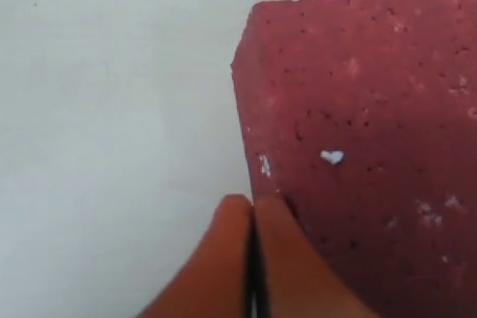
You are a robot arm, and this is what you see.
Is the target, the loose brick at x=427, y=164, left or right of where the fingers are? right
